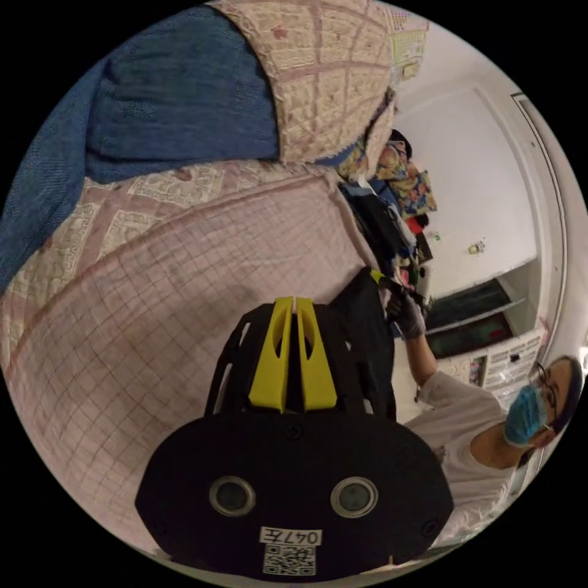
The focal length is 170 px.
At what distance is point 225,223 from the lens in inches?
11.17

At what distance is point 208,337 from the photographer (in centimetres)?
21.2

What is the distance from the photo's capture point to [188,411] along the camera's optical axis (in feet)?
0.53

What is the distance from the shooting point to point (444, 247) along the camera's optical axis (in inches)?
90.59

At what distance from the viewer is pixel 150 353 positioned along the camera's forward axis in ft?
0.50

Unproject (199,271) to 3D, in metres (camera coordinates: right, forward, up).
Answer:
(-0.140, 0.228, 0.040)

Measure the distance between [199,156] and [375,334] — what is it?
0.60 meters

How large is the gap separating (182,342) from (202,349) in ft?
0.09

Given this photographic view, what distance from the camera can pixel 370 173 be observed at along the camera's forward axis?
1403mm

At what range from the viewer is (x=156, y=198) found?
205mm

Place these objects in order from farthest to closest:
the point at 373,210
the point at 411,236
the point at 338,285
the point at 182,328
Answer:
1. the point at 411,236
2. the point at 373,210
3. the point at 338,285
4. the point at 182,328

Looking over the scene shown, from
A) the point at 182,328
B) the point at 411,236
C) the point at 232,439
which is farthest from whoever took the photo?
the point at 411,236

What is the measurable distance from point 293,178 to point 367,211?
0.37m

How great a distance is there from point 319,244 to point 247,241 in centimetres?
24.7

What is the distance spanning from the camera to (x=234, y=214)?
1.005 ft

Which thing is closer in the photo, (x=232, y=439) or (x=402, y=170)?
(x=232, y=439)

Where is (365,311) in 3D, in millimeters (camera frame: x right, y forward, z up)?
(190, 444, -33)

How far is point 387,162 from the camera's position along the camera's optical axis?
1607 millimetres

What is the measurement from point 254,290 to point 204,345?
0.12 metres

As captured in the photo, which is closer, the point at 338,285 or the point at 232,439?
the point at 232,439

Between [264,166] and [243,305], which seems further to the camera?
[264,166]

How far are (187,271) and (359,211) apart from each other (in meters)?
0.73

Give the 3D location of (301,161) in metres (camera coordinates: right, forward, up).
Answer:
(0.021, 0.478, 0.465)
